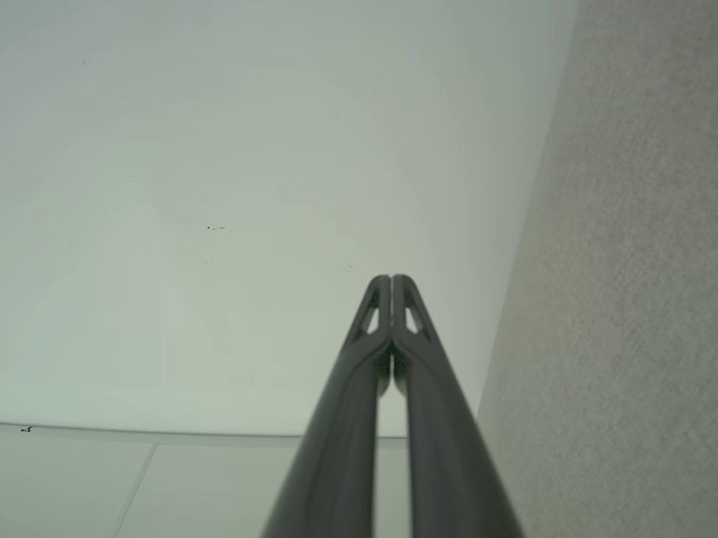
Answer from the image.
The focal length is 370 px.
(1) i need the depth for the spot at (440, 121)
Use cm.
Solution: Roughly 54.3 centimetres from the viewpoint.
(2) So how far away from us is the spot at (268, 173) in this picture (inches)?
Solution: About 24.5 inches.
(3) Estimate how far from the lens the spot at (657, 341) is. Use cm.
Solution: Close to 17.0 centimetres.
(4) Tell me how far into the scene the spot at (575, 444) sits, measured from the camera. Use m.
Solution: Maybe 0.251 metres.
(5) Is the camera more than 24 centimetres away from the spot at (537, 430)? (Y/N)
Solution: Y.
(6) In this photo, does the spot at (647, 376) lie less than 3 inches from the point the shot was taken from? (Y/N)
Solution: N.
